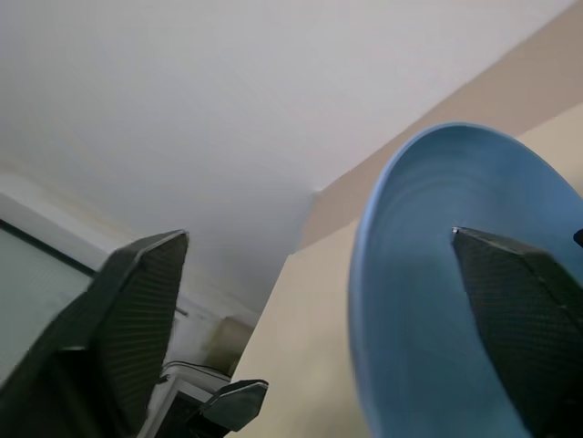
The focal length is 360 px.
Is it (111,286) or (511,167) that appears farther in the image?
(511,167)

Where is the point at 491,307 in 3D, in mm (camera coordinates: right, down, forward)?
(48, 21, 83)

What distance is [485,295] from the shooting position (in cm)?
8.6

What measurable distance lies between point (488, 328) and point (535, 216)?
115 mm

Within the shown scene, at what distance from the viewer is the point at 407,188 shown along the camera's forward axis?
13.6 cm

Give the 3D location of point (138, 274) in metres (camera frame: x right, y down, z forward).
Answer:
(-0.028, 0.011, 0.069)

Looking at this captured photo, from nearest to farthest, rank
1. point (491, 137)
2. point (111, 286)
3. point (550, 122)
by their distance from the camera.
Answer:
point (111, 286) < point (491, 137) < point (550, 122)

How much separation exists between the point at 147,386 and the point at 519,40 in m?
0.636

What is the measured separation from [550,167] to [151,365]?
0.624 ft

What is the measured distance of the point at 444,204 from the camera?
15.0 cm

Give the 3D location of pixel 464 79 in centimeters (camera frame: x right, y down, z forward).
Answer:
(28.8, -22.3, 57.4)

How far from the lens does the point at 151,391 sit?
7.4 centimetres

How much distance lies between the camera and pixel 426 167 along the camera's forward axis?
0.146 meters

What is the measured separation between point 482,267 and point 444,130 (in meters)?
0.081

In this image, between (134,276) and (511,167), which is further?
(511,167)

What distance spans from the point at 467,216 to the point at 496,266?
0.272ft

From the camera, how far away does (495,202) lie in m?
0.168

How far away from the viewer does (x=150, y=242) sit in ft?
0.260

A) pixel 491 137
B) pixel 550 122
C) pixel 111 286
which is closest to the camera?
pixel 111 286

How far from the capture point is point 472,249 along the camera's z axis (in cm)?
9.3

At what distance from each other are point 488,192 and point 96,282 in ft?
0.547

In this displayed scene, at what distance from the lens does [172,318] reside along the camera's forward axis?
8.6cm

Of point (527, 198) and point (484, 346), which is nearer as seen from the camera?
point (484, 346)
